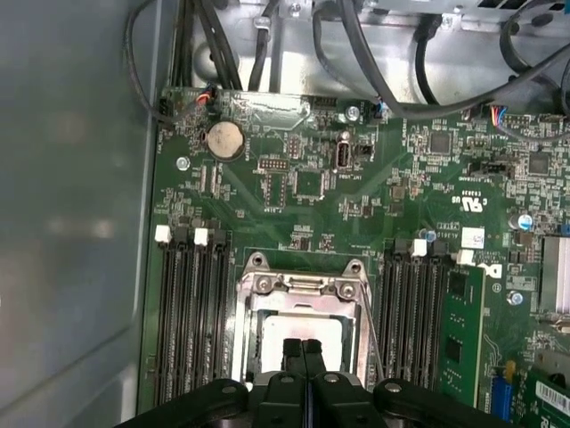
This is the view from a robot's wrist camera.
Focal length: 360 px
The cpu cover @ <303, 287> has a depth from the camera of 19.5 cm.
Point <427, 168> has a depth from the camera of 20.2 cm.
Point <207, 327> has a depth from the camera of 19.9 cm.
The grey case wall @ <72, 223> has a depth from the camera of 13.1 cm.
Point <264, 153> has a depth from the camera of 20.2 cm.
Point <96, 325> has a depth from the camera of 15.4 cm.
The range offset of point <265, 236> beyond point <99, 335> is 4.4 cm.
